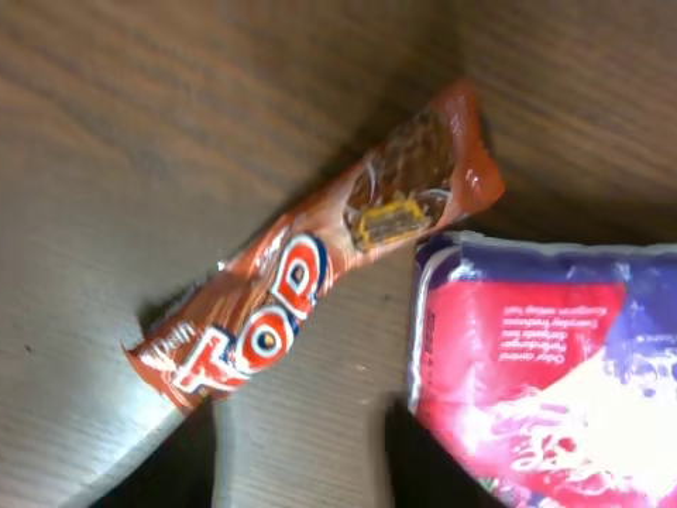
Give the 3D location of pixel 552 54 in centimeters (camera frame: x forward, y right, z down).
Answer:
(20.6, 9.2, -8.7)

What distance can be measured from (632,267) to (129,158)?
19.7 cm

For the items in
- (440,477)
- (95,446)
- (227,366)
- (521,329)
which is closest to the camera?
(440,477)

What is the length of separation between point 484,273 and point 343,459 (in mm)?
124

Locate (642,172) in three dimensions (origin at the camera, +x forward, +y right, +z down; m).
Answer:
(0.224, 0.140, -0.038)

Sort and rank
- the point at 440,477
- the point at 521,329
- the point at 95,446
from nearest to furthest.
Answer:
the point at 440,477 → the point at 521,329 → the point at 95,446

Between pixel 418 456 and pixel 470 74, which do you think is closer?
pixel 418 456

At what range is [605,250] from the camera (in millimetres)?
180

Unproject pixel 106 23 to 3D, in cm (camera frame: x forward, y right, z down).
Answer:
(17.4, -9.2, -9.2)

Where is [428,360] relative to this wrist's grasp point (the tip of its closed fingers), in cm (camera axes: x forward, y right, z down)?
(8.2, 4.3, 0.6)

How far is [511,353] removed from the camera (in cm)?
16.2

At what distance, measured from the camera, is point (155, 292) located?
197mm

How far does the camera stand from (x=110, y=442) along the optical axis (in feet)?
0.68

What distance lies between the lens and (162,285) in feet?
0.65

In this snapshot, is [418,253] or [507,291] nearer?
[507,291]

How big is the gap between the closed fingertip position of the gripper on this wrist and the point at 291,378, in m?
0.12

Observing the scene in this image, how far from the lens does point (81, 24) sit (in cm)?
17.2

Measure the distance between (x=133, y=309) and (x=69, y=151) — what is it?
0.07 meters

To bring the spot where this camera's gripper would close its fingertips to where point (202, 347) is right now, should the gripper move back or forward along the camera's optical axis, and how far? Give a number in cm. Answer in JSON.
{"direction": "forward", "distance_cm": 8.7}

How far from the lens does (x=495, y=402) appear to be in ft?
0.54

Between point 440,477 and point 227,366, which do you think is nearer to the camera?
point 440,477

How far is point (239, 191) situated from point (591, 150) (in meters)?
0.16

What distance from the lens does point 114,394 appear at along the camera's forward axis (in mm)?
202

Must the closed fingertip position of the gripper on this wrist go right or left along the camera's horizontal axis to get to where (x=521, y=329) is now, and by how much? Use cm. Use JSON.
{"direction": "right", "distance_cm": 7.1}

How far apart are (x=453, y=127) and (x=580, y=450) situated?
0.13m

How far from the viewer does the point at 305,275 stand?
0.18 m

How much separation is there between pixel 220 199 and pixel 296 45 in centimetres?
7.1
